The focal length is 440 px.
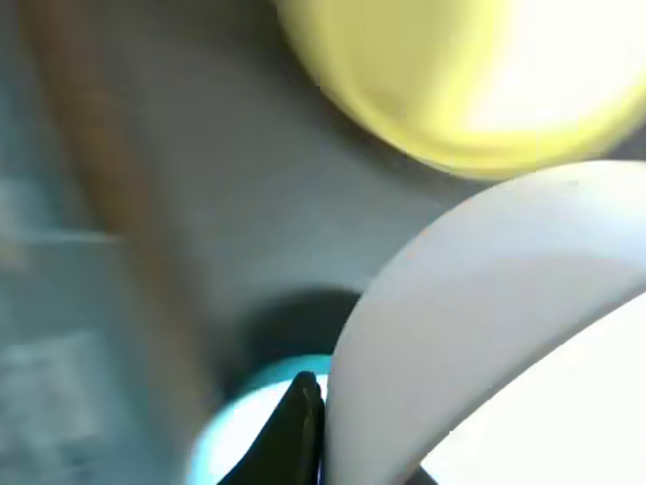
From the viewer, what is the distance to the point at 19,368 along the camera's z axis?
178 millimetres

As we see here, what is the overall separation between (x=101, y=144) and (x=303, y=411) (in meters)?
0.172

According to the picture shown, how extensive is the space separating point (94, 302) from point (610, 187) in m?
0.218

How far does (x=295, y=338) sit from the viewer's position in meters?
0.226

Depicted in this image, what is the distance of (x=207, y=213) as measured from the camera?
0.679 ft

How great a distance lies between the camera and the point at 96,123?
19.4 cm

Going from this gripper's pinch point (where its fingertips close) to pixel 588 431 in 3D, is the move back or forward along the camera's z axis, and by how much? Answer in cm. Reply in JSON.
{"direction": "forward", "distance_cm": 2.0}

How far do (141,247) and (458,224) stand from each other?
168mm

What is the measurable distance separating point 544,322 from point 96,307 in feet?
0.702

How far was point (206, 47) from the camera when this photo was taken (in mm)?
189

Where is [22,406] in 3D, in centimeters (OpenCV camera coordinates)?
(-12.1, 6.6, 17.4)

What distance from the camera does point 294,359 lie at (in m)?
0.227

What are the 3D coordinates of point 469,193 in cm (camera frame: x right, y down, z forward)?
(7.0, -2.4, 21.0)

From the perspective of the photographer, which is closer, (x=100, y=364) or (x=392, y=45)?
(x=392, y=45)

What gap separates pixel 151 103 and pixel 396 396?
0.177 m

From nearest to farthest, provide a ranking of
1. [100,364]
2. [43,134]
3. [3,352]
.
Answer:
[3,352] → [43,134] → [100,364]

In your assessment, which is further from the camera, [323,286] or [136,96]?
[323,286]

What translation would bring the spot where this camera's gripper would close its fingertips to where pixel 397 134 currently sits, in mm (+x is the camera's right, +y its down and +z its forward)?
(33, -81, 94)

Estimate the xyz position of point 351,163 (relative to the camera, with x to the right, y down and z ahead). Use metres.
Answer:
(0.014, -0.037, 0.204)

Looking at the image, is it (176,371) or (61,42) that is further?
(176,371)

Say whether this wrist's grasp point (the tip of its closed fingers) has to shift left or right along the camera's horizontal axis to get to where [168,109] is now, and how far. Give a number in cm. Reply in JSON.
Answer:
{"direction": "left", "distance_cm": 6.8}

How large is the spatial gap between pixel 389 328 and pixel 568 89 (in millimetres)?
173

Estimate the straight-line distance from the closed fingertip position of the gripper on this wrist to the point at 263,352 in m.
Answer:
0.137

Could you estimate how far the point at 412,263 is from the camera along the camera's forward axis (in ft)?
0.285

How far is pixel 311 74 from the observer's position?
0.634 ft

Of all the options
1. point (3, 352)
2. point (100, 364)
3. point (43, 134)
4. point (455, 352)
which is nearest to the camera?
point (455, 352)

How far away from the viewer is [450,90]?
0.193 m
